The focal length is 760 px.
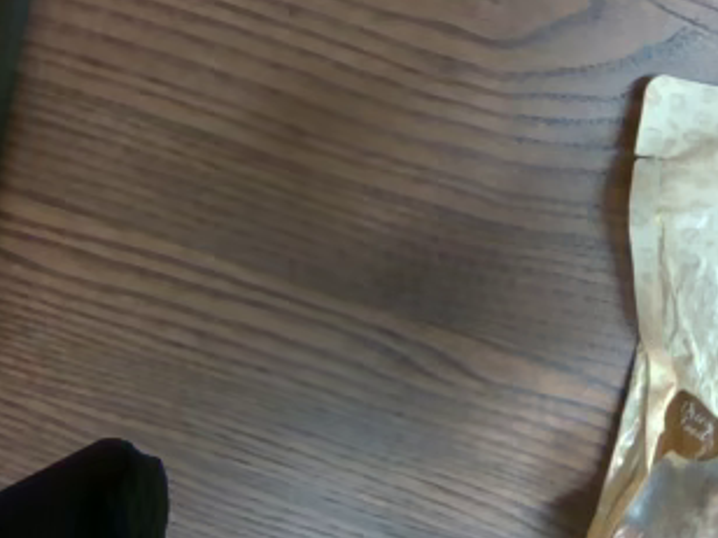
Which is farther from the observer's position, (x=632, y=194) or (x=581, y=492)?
(x=581, y=492)

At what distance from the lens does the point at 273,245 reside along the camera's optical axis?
269mm

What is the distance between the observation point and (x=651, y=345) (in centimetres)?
23.0

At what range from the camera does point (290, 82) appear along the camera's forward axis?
256 millimetres

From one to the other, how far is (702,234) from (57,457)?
239 millimetres

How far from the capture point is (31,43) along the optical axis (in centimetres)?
27.1

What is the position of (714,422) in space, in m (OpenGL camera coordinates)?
(0.108, -0.048, -0.218)

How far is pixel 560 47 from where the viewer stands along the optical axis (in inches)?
9.25

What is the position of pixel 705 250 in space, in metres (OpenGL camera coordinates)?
(0.100, 0.005, -0.206)

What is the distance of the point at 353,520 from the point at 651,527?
4.27 inches

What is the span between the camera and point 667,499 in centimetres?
22.9

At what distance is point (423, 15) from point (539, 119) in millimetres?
51

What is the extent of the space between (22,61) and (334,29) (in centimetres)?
10.5

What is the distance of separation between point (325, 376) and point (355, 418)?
0.018 meters

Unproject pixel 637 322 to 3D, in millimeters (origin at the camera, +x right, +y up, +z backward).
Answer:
(95, -19, -249)

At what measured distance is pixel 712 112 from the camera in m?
0.214

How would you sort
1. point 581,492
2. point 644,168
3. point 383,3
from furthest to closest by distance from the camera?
point 581,492, point 383,3, point 644,168

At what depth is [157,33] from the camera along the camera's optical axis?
26.2 cm

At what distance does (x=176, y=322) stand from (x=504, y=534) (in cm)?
13.9

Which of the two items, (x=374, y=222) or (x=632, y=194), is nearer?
(x=632, y=194)

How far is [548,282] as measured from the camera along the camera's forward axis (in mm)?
252

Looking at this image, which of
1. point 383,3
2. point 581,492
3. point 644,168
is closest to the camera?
point 644,168

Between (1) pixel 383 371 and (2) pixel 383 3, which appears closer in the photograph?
(2) pixel 383 3
